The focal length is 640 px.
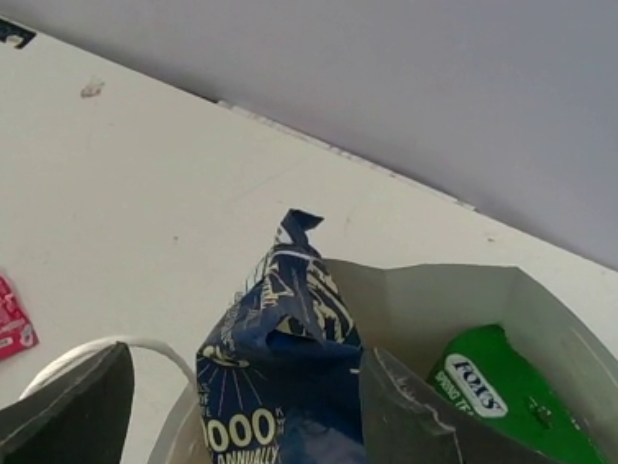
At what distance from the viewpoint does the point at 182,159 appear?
0.711 meters

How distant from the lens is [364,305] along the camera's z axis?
32.3 cm

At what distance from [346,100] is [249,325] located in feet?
1.539

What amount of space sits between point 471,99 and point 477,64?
0.115 feet

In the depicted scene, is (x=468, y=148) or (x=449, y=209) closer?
(x=468, y=148)

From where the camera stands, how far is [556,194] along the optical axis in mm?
560

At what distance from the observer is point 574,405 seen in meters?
0.288

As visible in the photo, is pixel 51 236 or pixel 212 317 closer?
pixel 212 317

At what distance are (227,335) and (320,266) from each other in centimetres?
6.8

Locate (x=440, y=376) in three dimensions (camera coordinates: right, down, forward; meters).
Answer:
(0.065, 0.072, 0.320)

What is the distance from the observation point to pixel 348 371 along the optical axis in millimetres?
201

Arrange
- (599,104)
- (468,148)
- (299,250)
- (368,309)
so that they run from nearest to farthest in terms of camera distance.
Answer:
(299,250)
(368,309)
(599,104)
(468,148)

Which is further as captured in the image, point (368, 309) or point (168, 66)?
point (168, 66)

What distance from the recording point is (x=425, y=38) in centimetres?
52.0

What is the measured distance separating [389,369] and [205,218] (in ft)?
1.800

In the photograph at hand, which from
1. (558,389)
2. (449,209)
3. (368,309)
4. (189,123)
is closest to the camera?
(558,389)

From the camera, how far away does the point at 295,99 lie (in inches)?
26.67

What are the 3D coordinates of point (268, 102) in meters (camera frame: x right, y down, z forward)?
(-0.046, -0.139, 0.712)

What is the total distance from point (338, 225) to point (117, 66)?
383 millimetres

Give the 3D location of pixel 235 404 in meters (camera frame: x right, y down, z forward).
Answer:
(-0.024, 0.055, 0.202)

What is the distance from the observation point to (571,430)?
11.12 inches

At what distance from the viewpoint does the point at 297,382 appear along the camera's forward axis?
0.199 m

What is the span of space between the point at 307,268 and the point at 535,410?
136 millimetres
